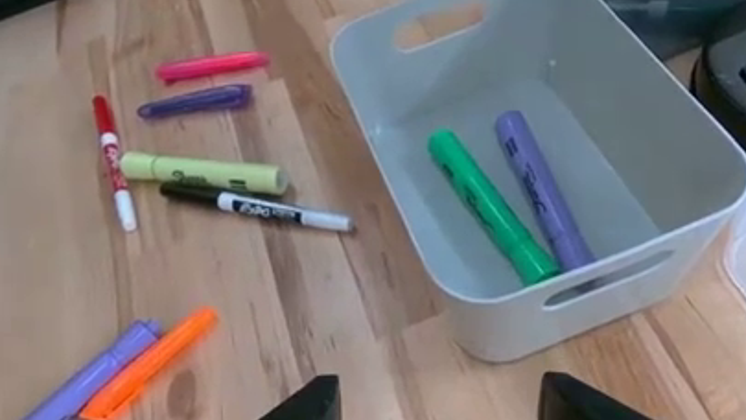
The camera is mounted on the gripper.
1. If you index the photo as a matrix with rows counted from the top, does the orange marker @ (118, 393) sit in a later row than the green marker @ (533, 260)?
yes
2. Suppose the orange marker @ (118, 393) was the goal and the gripper had been traveling to the right as the camera sees it. Has it stopped short or overshot?
overshot
3. If the right side of the image is trimmed away right up to the gripper, is the orange marker @ (118, 393) removed?
no
4. Is less or more of the green marker @ (533, 260) found on the photo's left half than on its right half?
less
5. With the gripper at the image centre, which of its sides is less likely to bump the green marker @ (533, 260), left or right?
left
